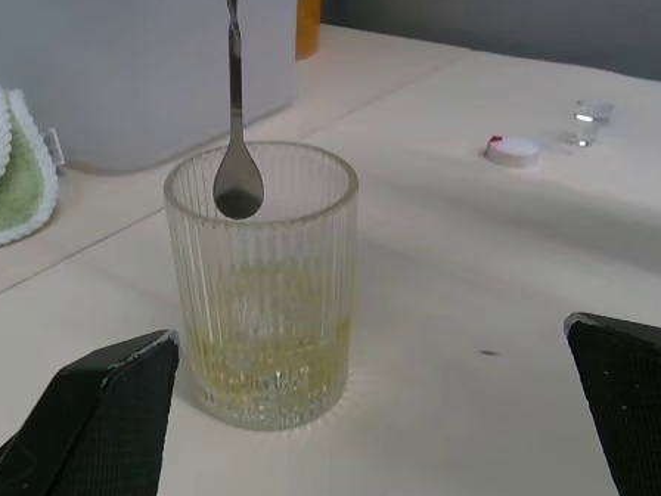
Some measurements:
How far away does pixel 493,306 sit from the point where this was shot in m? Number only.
0.300
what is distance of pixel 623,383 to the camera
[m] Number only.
0.083
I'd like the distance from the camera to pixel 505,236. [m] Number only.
0.358
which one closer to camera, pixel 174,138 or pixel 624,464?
pixel 624,464
